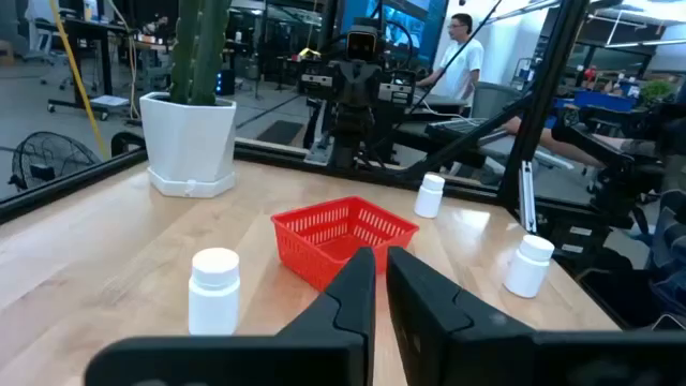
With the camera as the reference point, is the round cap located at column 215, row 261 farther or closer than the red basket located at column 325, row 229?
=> Closer.
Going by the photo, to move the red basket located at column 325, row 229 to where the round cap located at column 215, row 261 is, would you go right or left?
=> Left.
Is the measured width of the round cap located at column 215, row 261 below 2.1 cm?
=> No.
